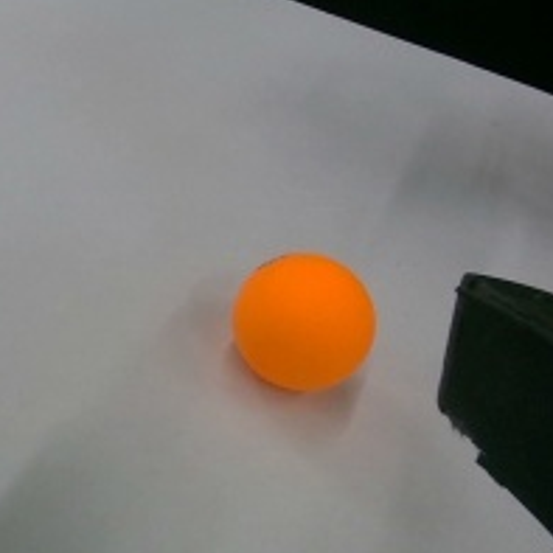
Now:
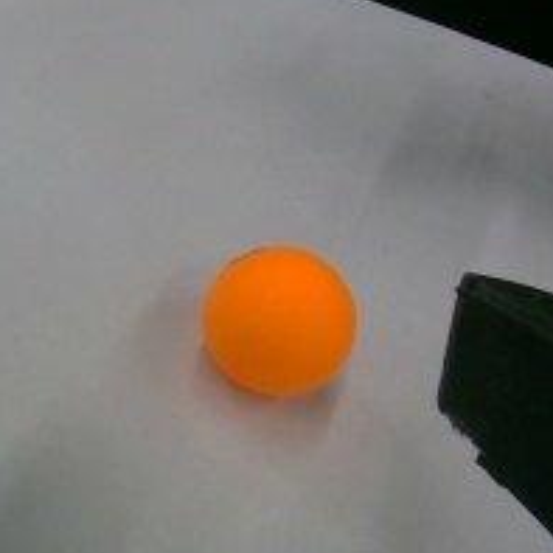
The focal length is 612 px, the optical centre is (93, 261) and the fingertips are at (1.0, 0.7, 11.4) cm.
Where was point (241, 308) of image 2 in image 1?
[268, 310]
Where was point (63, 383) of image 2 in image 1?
[98, 379]
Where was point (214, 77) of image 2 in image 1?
[236, 102]
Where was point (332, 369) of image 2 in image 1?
[353, 366]
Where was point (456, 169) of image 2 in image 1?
[467, 190]
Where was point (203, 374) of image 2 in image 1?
[232, 372]
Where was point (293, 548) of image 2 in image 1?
[317, 531]
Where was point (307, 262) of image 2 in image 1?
[330, 268]
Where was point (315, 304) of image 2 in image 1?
[338, 307]
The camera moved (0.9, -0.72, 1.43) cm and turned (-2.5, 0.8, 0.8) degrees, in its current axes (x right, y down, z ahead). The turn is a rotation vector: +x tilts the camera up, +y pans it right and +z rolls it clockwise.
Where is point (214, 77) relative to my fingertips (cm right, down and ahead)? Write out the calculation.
Same point in image 1: (236, 102)
Lens distortion: small
Corrected for the turn = (236, 102) rotated by (2.5, -0.8, -0.8) degrees = (226, 72)
Disparity in x = 226 − 214 = 12 px
Pixels from centre = 226 − 93 = 133 px
Depth = (focal length × move right − pixels from centre × move ahead) ÷ disparity = (612 × 0.9 − 133 × 1.43) ÷ 12 = (550.8 − 190.19) ÷ 12 = 360.61 ÷ 12 = 30.1 cm
Right of the camera = (x − centre x) × depth ÷ focal length = (214 − 93) × 30.1 ÷ 612 = 6.0 cm
Down from the camera = (y − centre y) × depth ÷ focal length = (77 − 261) × 30.1 ÷ 612 = -9.0 cm
From the fingertips = (right, down, depth) − fingertips = (6.0, -9.0, 30.1) − (1.0, 0.7, 11.4) = (5.0, -9.7, 18.7) cm
Between the fingers? no
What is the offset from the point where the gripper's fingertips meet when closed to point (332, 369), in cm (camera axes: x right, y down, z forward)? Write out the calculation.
Same point in image 1: (353, 366)
Lens distortion: small
Corrected for the turn = (353, 366) rotated by (2.5, -0.8, -0.8) degrees = (343, 335)
Disparity in y = 335 − 369 = -34 px
Pixels from centre = 335 − 261 = 74 px
Depth = (focal length × move down − pixels from centre × move ahead) ÷ disparity = (612 × (-0.72) − 74 × 1.43) ÷ (-34) = (-440.64 − 105.82) ÷ (-34) = -546.46 ÷ (-34) = 16.1 cm
Right of the camera = (x − centre x) × depth ÷ focal length = (332 − 93) × 16.1 ÷ 612 = 6.3 cm
Down from the camera = (y − centre y) × depth ÷ focal length = (369 − 261) × 16.1 ÷ 612 = 2.8 cm
From the fingertips = (right, down, depth) − fingertips = (6.3, 2.8, 16.1) − (1.0, 0.7, 11.4) = (5.3, 2.1, 4.7) cm
Between the fingers? no
